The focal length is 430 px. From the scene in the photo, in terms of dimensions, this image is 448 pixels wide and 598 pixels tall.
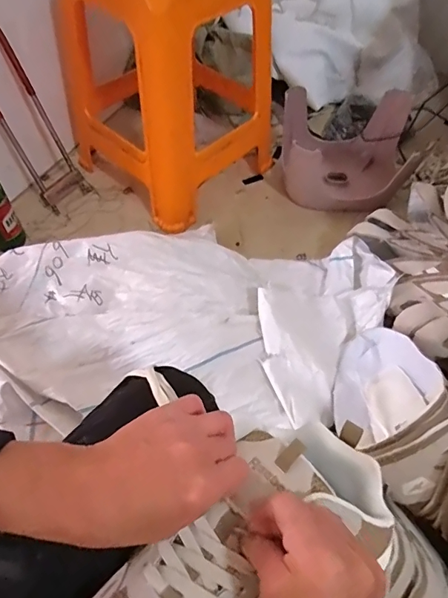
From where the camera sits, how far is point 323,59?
3.738 ft

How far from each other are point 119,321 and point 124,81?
2.130ft

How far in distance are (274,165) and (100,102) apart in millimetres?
458

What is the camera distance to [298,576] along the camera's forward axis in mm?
220

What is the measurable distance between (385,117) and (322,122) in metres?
0.20

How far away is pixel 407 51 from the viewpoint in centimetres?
116.9

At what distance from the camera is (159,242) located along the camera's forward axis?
2.537 feet

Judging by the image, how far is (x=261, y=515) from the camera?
26.1 cm

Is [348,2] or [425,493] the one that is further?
[348,2]

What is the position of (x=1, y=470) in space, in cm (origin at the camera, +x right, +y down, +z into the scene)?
(-11.7, 9.0, 22.5)

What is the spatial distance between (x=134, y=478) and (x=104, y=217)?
85.1cm

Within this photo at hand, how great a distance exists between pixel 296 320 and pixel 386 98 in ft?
2.04

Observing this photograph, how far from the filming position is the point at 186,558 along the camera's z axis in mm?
273

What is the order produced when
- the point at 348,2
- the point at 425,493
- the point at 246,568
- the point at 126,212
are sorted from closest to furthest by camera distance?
the point at 246,568, the point at 425,493, the point at 126,212, the point at 348,2

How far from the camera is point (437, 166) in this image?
110.7cm

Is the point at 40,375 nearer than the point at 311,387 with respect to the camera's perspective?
Yes

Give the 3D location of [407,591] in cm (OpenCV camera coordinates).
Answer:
(20.8, 33.2, 48.5)

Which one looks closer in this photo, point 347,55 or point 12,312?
point 12,312

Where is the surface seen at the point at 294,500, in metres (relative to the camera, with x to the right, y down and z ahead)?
(0.042, 0.120, 0.255)

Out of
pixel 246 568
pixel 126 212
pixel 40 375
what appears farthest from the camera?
pixel 126 212

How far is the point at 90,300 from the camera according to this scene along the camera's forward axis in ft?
2.41

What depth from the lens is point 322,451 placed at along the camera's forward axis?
1.143ft

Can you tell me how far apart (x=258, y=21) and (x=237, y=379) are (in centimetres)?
66.9
